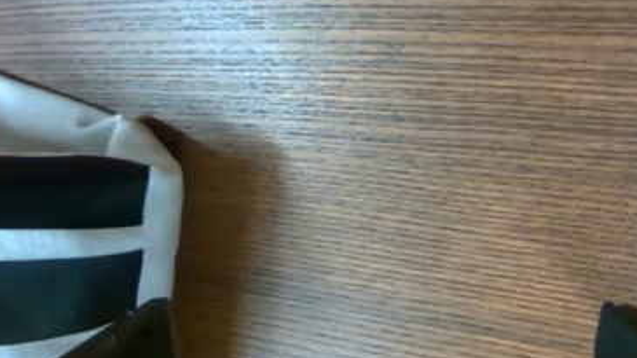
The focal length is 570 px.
**What left-right shift would put the TCP in line with the fabric at (x=14, y=191)?
A: left: 10.2 centimeters
B: right: 10.2 centimeters**
A

**Along the approach direction, how far must the gripper still advance to reach the fabric at (x=14, y=191)?
A: 3.1 centimeters
B: 5.5 centimeters**
B

